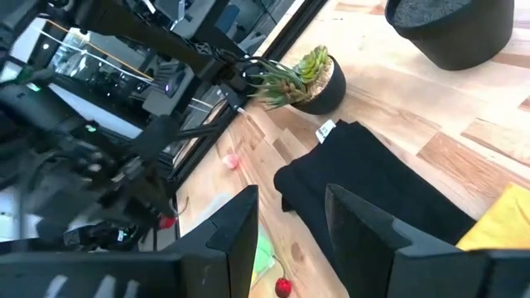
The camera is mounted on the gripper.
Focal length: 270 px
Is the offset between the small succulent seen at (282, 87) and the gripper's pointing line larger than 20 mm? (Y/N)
N.
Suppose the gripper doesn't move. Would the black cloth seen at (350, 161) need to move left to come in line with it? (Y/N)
Y.
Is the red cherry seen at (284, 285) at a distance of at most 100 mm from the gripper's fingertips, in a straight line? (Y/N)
N.
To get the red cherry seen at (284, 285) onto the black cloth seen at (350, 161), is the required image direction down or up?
up
